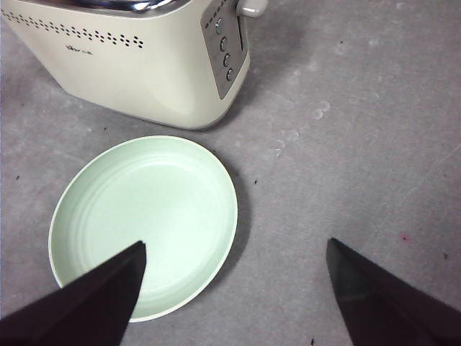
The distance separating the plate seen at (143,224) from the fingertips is 25.9 cm.
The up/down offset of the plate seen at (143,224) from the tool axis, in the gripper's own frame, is 11.2 cm down.
